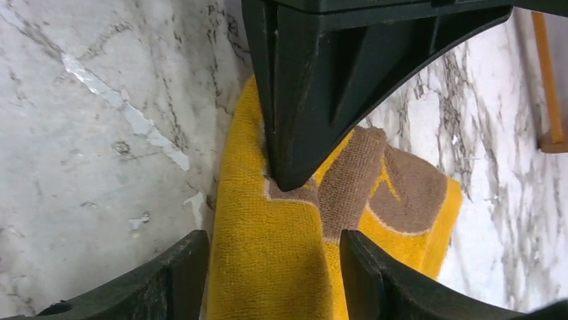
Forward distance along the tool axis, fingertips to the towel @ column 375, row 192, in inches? 2.3 in
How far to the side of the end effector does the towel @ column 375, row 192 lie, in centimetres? right by 5.7 cm
